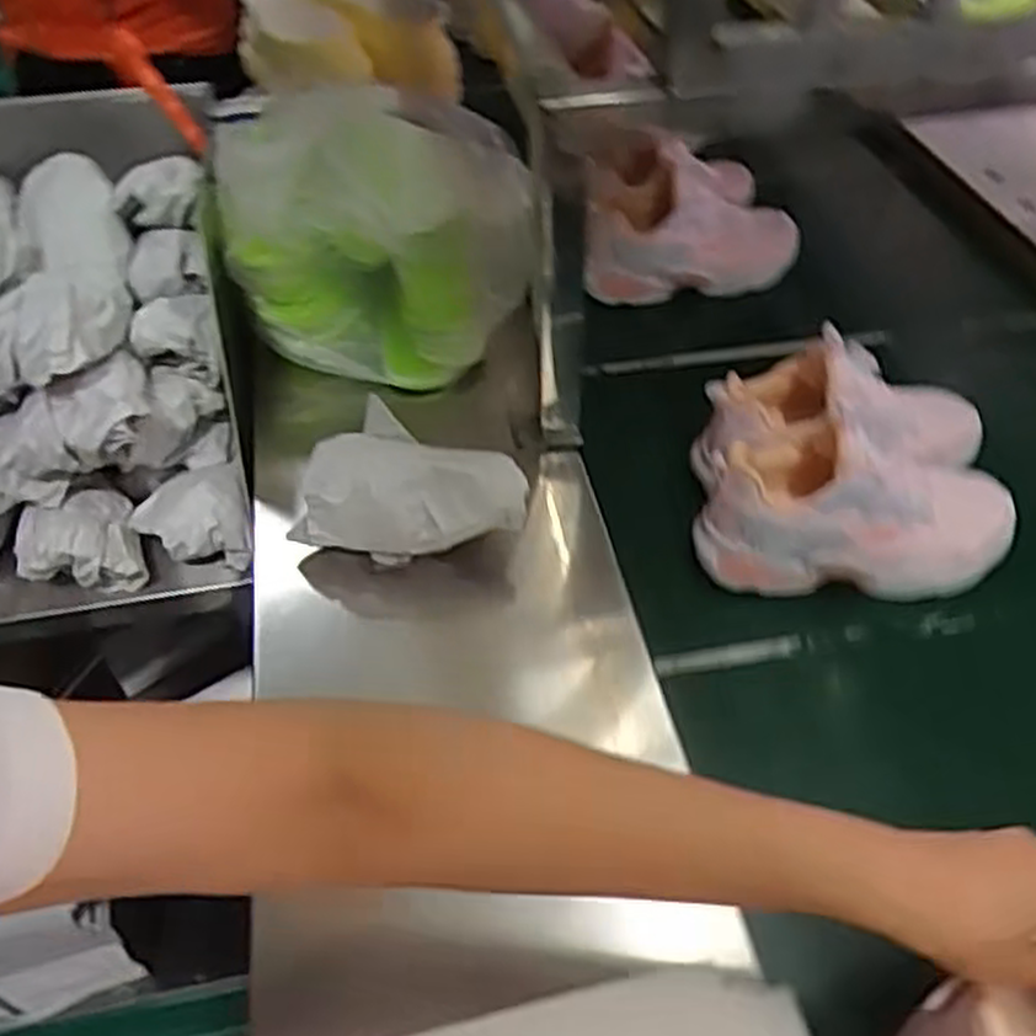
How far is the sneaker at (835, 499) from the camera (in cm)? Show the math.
Edge pixels: (692, 521), (1015, 531)
Real size parallel to the image plane: about 22.0 cm
Size in pixels = sqrt((1015 - 692)^2 + (531 - 521)^2) = 323 px
Focal length: about 970 px
Depth = focal length * real size / size in pixels = 970 * 22.0 / 323 = 66.1 cm
